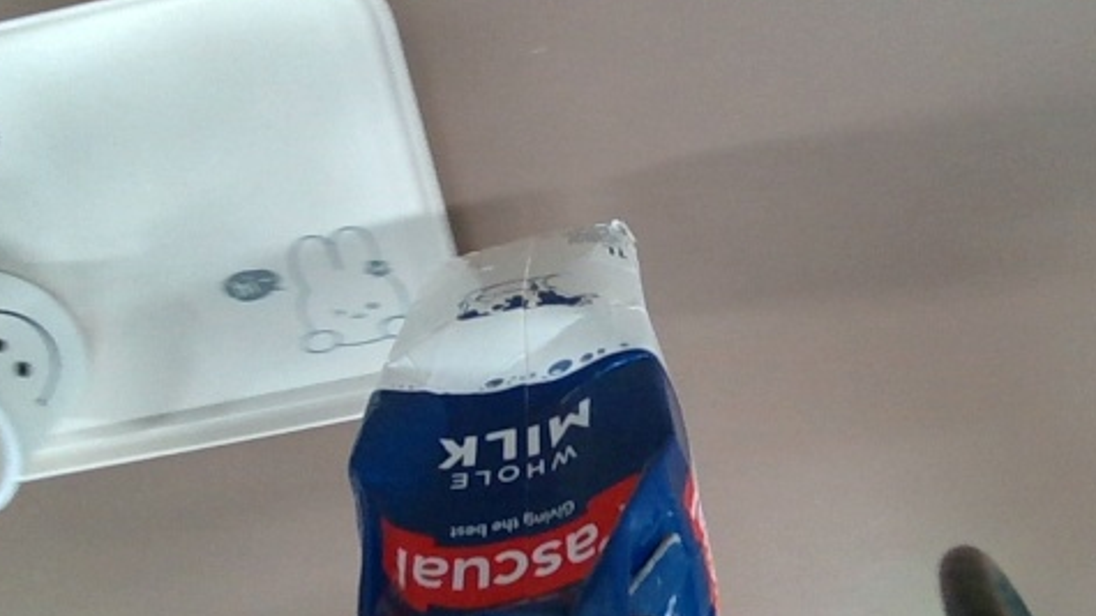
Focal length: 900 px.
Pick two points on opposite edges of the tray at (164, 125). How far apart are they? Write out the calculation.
Actual size ≈ 22.6 cm
Edge pixels: (83, 5), (184, 448)
Size in the image = √((184 - 83)² + (448 - 5)²) = 454 px
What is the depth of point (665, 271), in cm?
45.0
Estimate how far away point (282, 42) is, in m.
0.385
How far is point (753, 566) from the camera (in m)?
0.545
